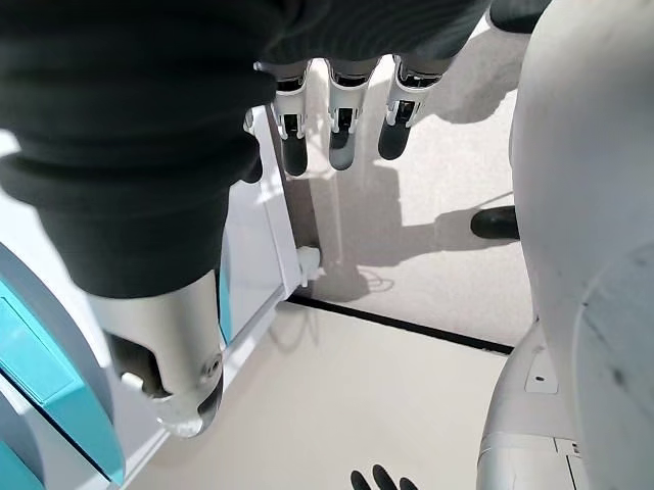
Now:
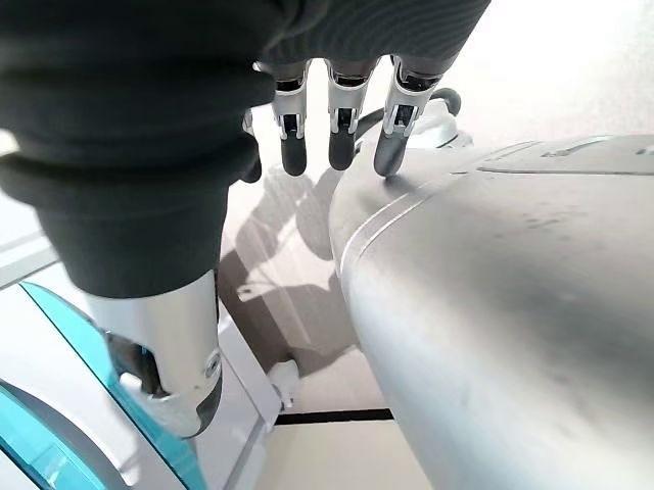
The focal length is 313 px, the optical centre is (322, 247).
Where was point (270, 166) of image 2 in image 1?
hidden
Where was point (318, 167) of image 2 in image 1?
hidden
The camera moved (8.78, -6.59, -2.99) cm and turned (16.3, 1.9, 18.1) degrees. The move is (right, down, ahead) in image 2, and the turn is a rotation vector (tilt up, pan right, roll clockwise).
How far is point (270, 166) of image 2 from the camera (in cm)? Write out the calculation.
Match in image 1: hidden, so can't triangulate
Depth: about 73.9 cm
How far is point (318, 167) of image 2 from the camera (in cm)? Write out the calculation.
Match in image 1: hidden, so can't triangulate
Depth: about 70.9 cm
